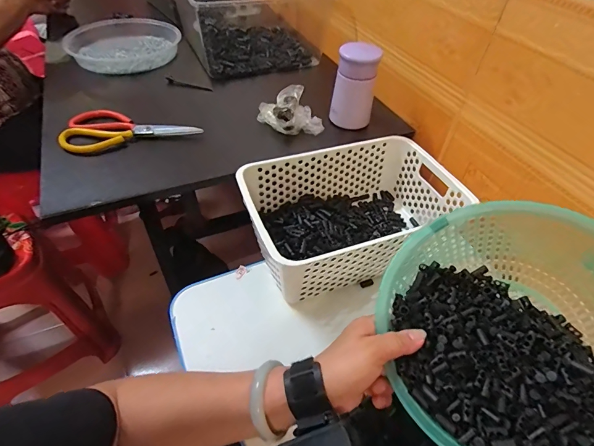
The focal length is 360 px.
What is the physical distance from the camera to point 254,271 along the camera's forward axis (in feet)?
1.77

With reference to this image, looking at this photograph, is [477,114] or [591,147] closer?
[591,147]

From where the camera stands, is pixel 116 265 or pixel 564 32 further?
pixel 116 265

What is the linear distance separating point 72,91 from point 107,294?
107.6 cm

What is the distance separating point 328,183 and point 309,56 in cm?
36.5

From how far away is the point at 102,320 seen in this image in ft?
3.26

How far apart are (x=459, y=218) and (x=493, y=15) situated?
30.2 cm

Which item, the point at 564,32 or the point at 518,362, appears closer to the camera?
the point at 518,362

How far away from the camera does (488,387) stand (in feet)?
1.01

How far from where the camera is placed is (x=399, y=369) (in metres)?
0.33

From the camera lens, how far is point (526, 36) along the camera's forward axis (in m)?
0.43

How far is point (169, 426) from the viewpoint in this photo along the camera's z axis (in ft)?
1.10

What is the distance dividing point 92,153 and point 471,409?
0.59 meters

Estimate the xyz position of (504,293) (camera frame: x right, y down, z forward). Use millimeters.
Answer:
(226, 76, 390)

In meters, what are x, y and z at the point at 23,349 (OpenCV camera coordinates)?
(-0.901, 0.418, 1.177)

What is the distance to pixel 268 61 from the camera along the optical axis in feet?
2.54

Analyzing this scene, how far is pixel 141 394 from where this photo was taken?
1.126 ft

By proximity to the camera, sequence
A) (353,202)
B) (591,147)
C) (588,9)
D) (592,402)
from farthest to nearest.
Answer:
(353,202)
(591,147)
(588,9)
(592,402)

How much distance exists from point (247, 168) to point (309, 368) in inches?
12.45

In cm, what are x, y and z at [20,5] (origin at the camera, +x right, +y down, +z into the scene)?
(-59.0, -46.3, 76.3)

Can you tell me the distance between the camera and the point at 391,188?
2.206ft

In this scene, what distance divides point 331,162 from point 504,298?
32.3cm

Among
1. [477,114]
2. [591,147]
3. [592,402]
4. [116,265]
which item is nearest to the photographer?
[592,402]
